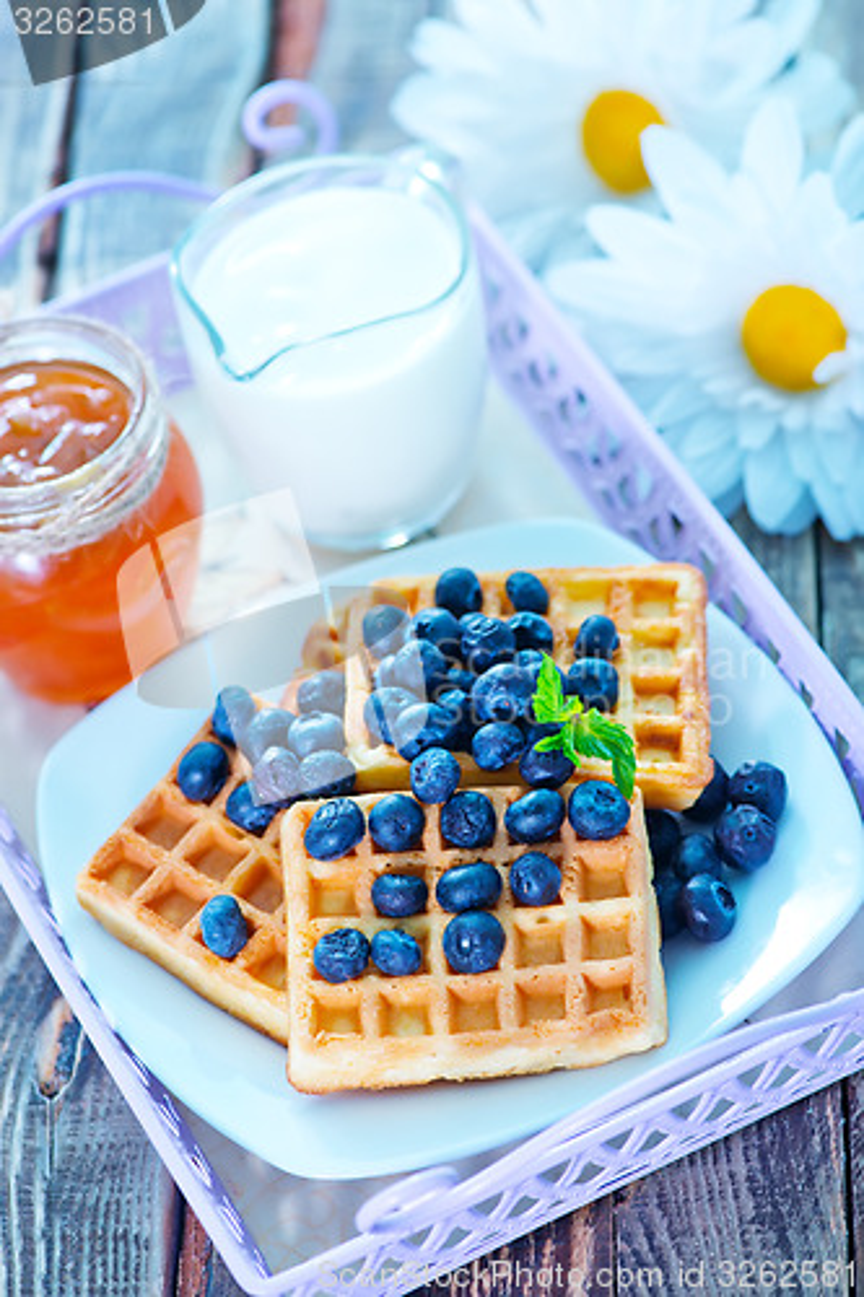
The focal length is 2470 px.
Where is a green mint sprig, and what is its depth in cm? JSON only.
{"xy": [582, 730], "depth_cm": 69.6}
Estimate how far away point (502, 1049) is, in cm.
68.3
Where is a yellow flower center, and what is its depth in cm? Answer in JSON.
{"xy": [790, 335], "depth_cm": 82.3}
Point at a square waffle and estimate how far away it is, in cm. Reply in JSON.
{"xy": [481, 1015], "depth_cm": 69.8}
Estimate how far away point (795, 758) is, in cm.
74.2
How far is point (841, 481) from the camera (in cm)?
83.5
